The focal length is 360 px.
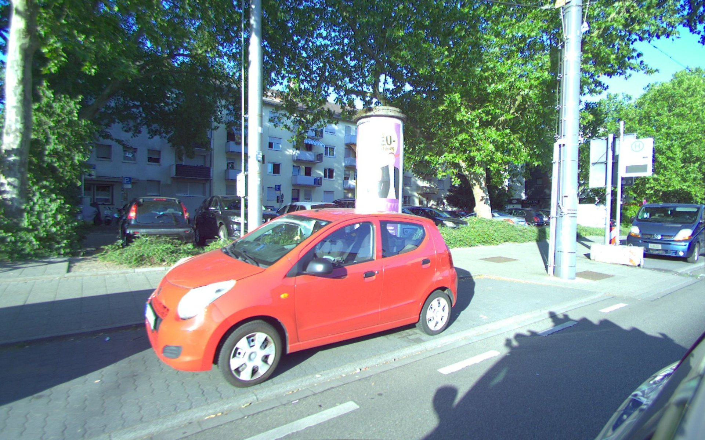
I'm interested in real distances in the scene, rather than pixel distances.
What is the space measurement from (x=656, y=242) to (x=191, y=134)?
2746 cm

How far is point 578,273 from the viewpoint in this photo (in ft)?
27.5

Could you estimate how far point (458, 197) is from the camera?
4014 centimetres

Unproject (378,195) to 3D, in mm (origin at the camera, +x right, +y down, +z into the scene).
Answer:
(904, -575, 10638)

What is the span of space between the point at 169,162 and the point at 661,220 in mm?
36062

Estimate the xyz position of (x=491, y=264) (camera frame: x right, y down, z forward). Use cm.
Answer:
(364, 118, 920)

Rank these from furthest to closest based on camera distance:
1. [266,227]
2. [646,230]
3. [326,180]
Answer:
[326,180] → [646,230] → [266,227]

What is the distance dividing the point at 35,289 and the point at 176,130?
23.5 metres

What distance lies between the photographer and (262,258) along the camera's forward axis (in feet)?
11.4

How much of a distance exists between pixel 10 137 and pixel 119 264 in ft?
11.3

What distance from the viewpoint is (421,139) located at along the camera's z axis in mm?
15119

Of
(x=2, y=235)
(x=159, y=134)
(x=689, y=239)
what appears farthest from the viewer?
(x=159, y=134)

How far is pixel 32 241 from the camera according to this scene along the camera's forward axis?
731 cm

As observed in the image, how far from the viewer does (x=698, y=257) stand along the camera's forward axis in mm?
11810

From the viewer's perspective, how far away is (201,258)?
3620 mm

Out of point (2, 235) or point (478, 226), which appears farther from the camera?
point (478, 226)

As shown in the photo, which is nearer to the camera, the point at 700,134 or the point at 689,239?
the point at 689,239

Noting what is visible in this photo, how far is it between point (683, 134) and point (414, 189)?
30.1 metres

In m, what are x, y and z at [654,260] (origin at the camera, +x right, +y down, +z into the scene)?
(9.68, 1.37, 11.52)

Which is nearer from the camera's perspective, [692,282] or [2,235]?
[2,235]

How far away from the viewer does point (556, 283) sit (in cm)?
750

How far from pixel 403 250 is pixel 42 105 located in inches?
383

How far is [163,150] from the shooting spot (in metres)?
34.5
